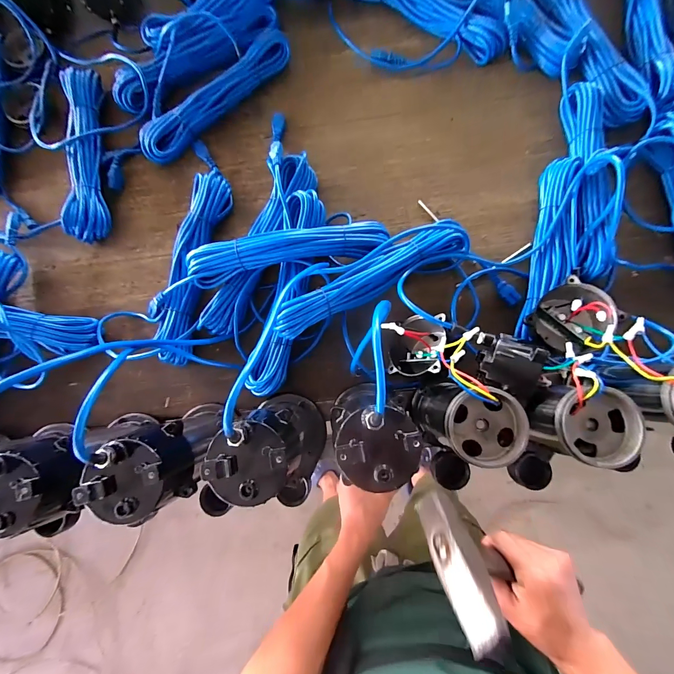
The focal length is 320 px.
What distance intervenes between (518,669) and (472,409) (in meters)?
0.28

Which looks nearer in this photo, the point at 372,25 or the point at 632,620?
the point at 372,25

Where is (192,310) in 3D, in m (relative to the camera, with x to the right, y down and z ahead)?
(-0.255, -0.046, 0.569)

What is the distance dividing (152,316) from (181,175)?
1.003 feet

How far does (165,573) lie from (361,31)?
191.1cm

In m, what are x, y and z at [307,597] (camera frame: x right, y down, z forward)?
(-0.035, 0.307, 0.381)

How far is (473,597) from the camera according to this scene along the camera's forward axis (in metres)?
0.27

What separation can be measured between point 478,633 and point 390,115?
2.429 ft

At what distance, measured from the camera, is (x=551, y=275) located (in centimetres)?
54.1

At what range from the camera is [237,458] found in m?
0.34

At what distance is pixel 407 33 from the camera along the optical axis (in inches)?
26.10

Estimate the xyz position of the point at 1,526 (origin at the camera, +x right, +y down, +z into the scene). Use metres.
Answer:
(-0.343, 0.194, 0.330)

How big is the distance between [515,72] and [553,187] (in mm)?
292

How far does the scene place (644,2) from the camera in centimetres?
60.7

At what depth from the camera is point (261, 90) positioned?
0.67 meters

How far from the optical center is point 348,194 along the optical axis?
619mm

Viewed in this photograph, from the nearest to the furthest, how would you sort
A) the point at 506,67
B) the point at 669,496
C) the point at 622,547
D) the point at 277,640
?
1. the point at 277,640
2. the point at 506,67
3. the point at 669,496
4. the point at 622,547

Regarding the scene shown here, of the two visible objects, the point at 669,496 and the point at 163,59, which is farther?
the point at 669,496

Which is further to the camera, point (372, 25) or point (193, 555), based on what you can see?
point (193, 555)

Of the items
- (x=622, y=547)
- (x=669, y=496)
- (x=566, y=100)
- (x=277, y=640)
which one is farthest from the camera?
(x=622, y=547)

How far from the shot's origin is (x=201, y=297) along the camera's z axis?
575 mm

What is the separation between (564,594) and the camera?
0.32 m

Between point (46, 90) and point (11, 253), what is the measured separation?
0.34m
